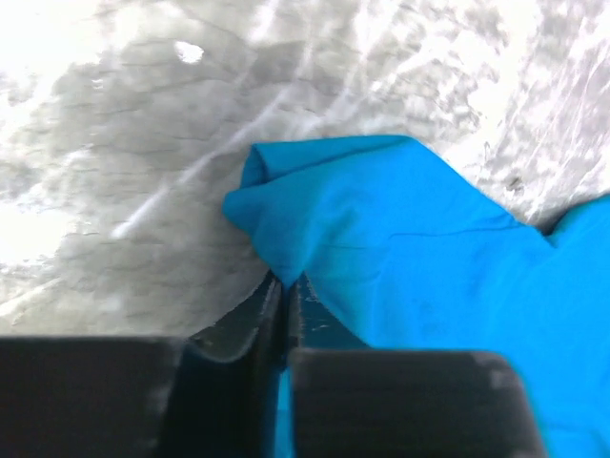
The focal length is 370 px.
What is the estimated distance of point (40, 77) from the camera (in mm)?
106

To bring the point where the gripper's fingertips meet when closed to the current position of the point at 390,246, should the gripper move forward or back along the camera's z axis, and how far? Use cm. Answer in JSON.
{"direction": "forward", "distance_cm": 2.6}

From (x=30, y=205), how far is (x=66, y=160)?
1.8 centimetres

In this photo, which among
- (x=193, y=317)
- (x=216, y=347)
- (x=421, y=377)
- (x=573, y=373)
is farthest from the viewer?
(x=573, y=373)

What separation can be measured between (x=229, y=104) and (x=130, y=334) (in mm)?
93

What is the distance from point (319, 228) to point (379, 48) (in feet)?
0.25

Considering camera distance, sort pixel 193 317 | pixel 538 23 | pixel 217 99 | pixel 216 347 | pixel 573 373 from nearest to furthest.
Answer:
pixel 216 347
pixel 217 99
pixel 193 317
pixel 538 23
pixel 573 373

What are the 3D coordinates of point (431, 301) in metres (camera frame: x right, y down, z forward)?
(0.068, 0.038, 0.198)

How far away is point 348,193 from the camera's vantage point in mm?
151

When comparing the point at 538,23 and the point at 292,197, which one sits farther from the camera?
the point at 538,23

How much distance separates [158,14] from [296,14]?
46mm

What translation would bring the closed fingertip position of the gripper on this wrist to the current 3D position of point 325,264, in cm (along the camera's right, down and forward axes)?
(1.5, -0.3, 1.0)

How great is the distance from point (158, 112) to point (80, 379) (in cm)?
10.8

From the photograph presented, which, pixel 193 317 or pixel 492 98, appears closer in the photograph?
pixel 193 317

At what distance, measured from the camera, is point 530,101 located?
7.47 inches

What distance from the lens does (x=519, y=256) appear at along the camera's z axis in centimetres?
21.3

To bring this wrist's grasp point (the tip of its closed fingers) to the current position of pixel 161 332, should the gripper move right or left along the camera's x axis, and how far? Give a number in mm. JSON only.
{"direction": "left", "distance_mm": 50}

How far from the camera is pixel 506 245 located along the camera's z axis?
20.6 cm

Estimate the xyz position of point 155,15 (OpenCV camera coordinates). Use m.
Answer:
(-0.045, -0.066, 0.113)

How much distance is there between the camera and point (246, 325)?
0.286 ft

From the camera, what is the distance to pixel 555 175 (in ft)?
0.71

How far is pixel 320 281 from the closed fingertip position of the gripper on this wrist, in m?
0.02

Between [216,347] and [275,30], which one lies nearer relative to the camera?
[216,347]

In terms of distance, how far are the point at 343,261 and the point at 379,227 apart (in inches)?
0.89

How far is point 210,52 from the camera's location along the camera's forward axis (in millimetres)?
122

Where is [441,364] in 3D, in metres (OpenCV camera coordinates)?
(0.012, 0.012, 0.032)

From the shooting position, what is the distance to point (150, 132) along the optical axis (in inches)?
4.82
